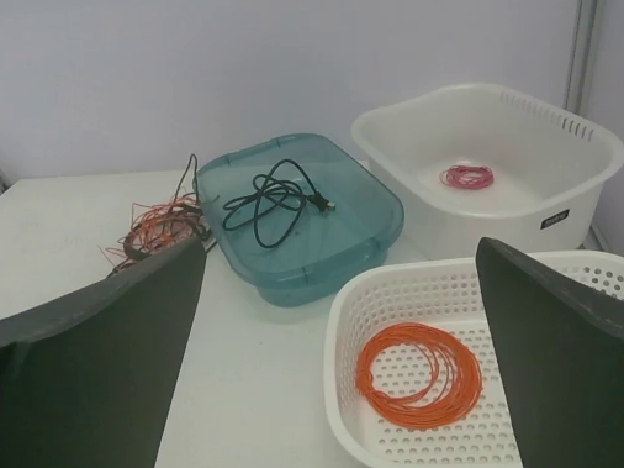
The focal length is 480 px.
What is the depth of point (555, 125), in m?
0.723
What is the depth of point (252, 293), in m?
0.688
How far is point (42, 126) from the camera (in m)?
1.001
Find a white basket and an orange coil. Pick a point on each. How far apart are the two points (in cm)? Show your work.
White basket: pixel (471, 451), depth ≈ 46.4 cm
Orange coil: pixel (414, 411), depth ≈ 50.0 cm
Difference across the image ≈ 5.5 cm
Depth difference = 50.0 - 46.4 = 3.6 cm
Distance = sqrt(difference across the image^2 + depth difference^2) = sqrt(5.5^2 + 3.6^2) = 6.6 cm
